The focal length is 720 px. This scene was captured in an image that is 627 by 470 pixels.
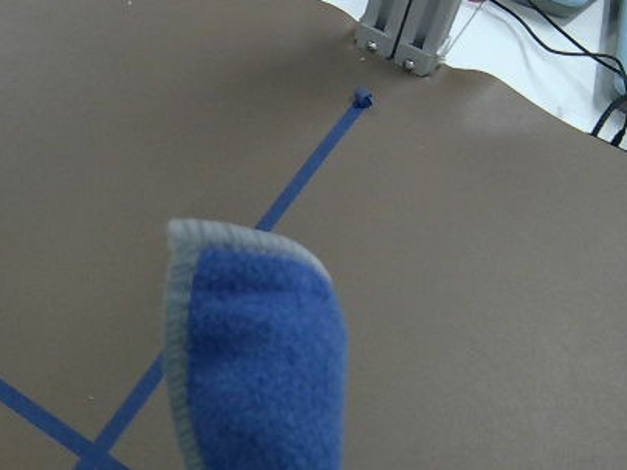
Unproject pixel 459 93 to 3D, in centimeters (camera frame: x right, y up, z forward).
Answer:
(11.2, 11.0, 57.4)

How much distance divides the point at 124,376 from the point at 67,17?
31.4 centimetres

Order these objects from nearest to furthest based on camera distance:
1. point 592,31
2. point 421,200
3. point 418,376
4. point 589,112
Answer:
1. point 418,376
2. point 421,200
3. point 589,112
4. point 592,31

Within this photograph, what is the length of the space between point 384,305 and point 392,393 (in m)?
0.059

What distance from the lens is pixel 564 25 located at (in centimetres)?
80.0

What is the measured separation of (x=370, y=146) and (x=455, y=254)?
10.4cm

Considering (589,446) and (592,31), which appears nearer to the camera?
(589,446)

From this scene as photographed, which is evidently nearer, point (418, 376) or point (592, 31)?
point (418, 376)

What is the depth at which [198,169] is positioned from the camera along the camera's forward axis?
1.624 ft

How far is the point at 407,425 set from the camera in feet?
1.356

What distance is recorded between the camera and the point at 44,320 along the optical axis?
1.353 feet

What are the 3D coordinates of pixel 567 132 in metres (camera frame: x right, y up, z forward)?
(0.192, 0.078, 0.568)

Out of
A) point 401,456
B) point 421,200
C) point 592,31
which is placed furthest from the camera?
point 592,31

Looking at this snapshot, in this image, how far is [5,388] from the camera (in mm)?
386

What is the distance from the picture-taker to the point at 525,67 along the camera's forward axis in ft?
2.491

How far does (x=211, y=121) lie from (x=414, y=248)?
0.566ft

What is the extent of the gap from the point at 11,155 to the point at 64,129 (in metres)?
0.042

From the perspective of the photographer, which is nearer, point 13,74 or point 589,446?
point 589,446

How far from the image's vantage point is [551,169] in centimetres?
54.4

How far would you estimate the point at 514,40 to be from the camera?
0.779 m

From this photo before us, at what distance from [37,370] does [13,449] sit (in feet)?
0.152

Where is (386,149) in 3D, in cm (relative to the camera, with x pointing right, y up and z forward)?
(5.2, 6.2, 53.1)

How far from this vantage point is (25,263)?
0.432 meters
